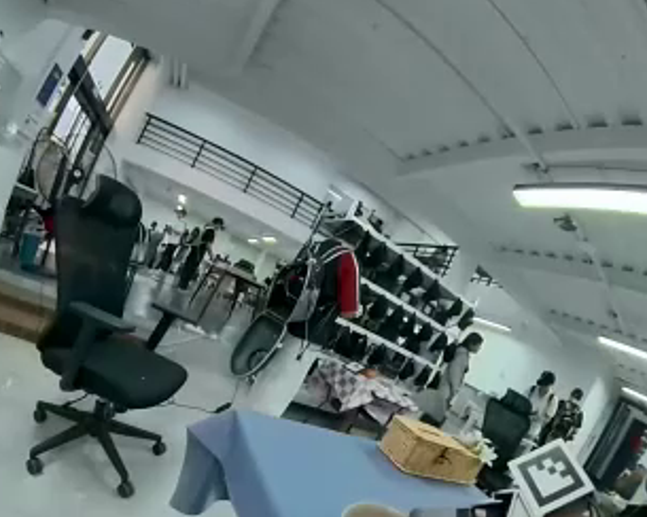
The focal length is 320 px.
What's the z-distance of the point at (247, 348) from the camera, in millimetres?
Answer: 1898 millimetres
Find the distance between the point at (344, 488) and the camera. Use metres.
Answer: 0.446 metres
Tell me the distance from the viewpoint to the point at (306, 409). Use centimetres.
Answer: 276.1 centimetres
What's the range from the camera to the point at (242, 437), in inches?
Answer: 18.9 inches
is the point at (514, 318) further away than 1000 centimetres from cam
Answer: No
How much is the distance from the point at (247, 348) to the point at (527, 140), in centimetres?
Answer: 243.0 centimetres
